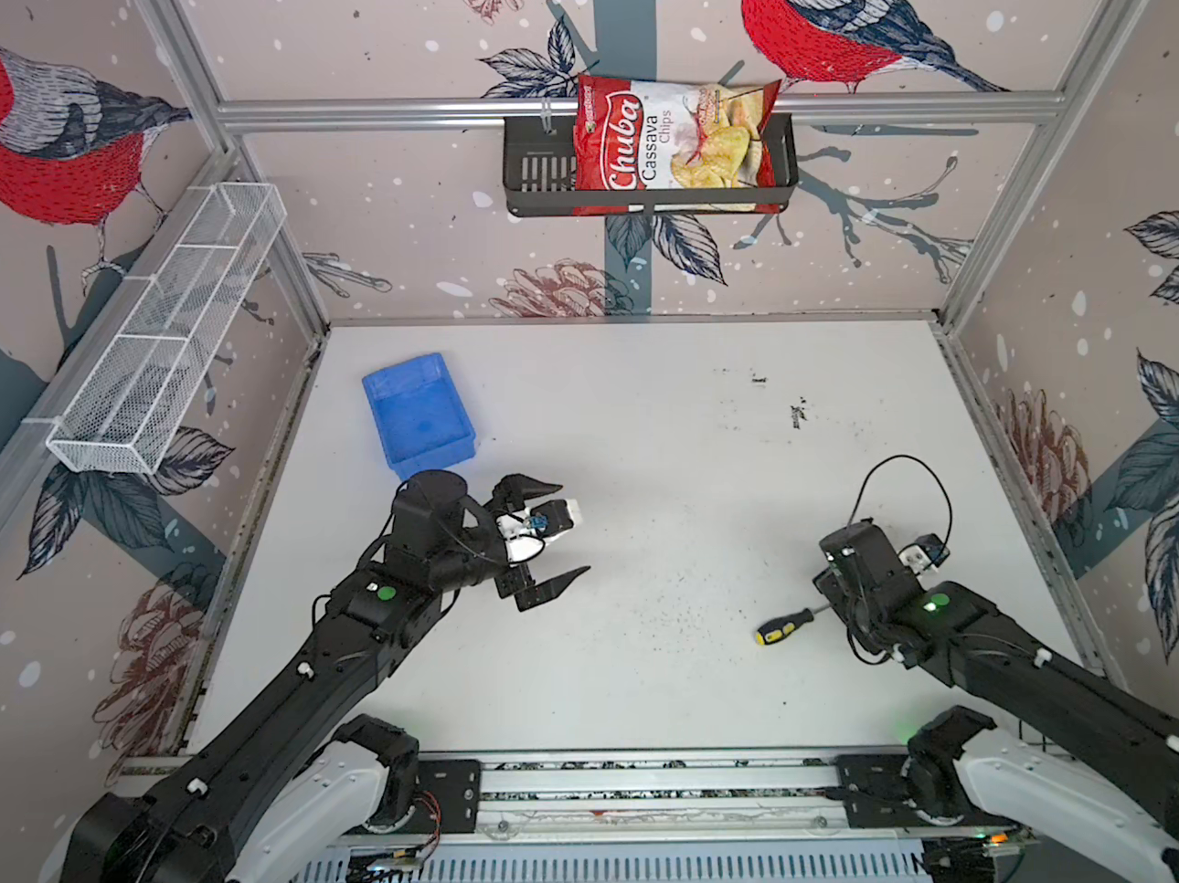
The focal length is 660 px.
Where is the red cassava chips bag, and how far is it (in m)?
(629, 133), 0.889 m
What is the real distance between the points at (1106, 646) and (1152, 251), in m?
0.527
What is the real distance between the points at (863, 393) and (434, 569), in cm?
80.3
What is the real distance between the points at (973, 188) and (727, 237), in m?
0.395
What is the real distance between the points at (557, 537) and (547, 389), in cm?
48.8
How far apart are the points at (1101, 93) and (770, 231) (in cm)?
47.9
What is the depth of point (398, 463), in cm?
97.1
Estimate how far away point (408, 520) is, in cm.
60.5
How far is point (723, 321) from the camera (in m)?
1.260
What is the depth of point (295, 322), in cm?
122.5
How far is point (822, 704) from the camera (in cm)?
81.5
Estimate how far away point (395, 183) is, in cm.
106.3
